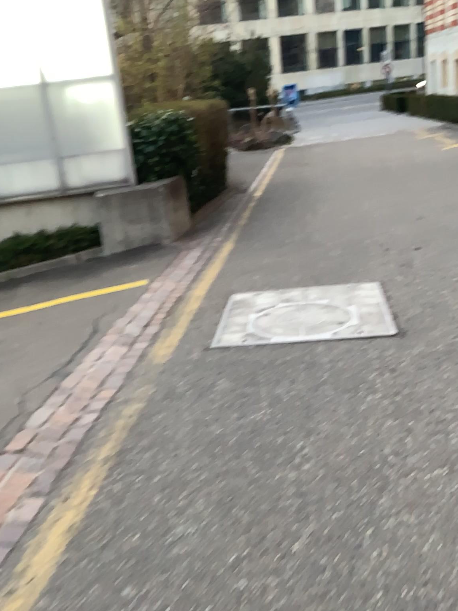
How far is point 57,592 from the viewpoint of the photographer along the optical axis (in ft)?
6.67

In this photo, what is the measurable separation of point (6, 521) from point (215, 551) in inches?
32.7

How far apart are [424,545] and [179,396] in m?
1.56

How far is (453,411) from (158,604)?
1515 millimetres

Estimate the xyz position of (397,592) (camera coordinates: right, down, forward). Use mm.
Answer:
(477, 815, 1842)

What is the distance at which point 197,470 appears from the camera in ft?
8.55

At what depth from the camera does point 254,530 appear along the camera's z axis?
2197 mm

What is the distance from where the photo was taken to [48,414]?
126 inches

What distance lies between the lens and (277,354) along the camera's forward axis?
3619mm

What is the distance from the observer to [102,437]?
296 centimetres

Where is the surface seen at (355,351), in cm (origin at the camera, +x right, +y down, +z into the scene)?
(70, 25, 354)

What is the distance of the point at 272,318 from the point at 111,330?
109cm

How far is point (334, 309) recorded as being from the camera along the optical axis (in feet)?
13.7

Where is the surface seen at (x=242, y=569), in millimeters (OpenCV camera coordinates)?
(42, 821, 2023)

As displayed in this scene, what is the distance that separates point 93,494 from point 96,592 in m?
0.55

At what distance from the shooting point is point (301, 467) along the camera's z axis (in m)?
2.52

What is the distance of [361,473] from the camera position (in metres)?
2.43

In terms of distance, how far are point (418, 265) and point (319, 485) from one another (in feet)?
9.43
